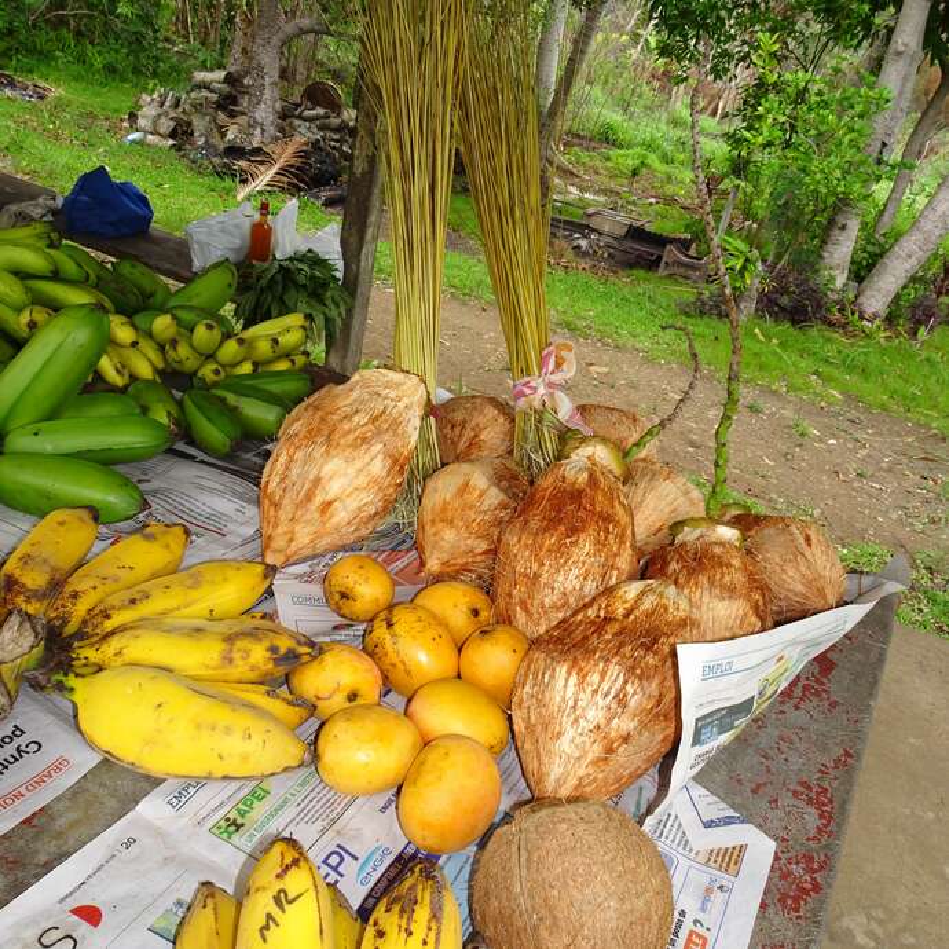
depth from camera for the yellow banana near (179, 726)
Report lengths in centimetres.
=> ~72.7 centimetres
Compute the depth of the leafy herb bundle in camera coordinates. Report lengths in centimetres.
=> ~144.9 centimetres
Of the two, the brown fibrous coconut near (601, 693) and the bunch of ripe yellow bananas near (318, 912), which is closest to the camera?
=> the bunch of ripe yellow bananas
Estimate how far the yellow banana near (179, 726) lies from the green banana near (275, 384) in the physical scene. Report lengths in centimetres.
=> ~52.0 centimetres
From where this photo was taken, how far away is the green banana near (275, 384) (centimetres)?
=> ~117.4 centimetres
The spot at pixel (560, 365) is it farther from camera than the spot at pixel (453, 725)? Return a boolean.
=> true
